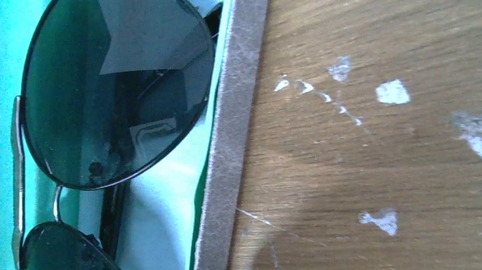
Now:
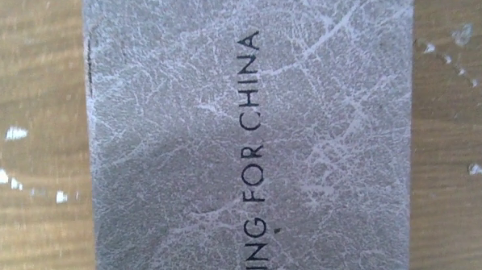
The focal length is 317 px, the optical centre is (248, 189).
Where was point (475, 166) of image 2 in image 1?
[366, 215]
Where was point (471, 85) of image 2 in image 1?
[355, 124]
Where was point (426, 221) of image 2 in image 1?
out of view
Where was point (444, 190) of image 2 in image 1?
[334, 240]
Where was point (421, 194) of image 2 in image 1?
[311, 242]
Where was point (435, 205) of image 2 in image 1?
[327, 255]
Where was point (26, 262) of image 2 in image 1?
out of view
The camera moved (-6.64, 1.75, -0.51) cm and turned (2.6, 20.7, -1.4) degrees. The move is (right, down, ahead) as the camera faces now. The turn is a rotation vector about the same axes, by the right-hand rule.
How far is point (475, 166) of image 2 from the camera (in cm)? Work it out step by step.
In image 1: (366, 215)
Lens distortion: small
Corrected for the turn = (366, 215) rotated by (-2.6, -20.7, 1.4) degrees = (246, 229)
Disparity in x = 246 − 475 = -229 px
Pixels from centre = 246 − 248 = -2 px
Depth = (focal length × move right − pixels from centre × move ahead) / disparity = (317 × (-6.64) − (-2) × (-0.51)) / (-229) = (-2104.88 − 1.02) / (-229) = -2105.9 / (-229) = 9.2 cm
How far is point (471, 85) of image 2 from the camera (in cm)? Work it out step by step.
In image 1: (355, 124)
Lens distortion: small
Corrected for the turn = (355, 124) rotated by (-2.6, -20.7, 1.4) degrees = (238, 143)
Disparity in x = 238 − 471 = -233 px
Pixels from centre = 238 − 248 = -10 px
Depth = (focal length × move right − pixels from centre × move ahead) / disparity = (317 × (-6.64) − (-10) × (-0.51)) / (-233) = (-2104.88 − 5.1) / (-233) = -2109.98 / (-233) = 9.1 cm
